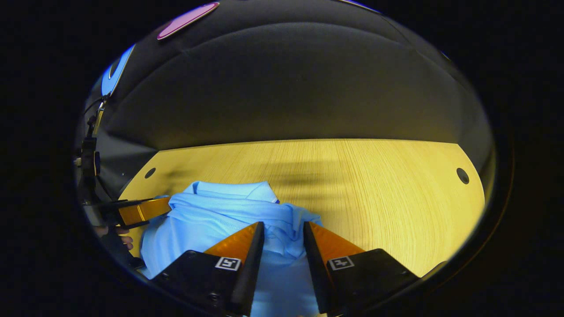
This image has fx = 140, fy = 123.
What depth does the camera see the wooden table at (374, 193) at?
The camera is 15.3 cm from the wooden table at (374, 193).
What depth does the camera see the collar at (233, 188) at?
The camera is 19.5 cm from the collar at (233, 188).
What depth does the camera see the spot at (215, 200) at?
The camera is 17.5 cm from the spot at (215, 200).
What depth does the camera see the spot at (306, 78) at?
The camera is 16.3 cm from the spot at (306, 78).
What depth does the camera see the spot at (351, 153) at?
The camera is 22.2 cm from the spot at (351, 153).
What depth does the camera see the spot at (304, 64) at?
The camera is 14.4 cm from the spot at (304, 64).
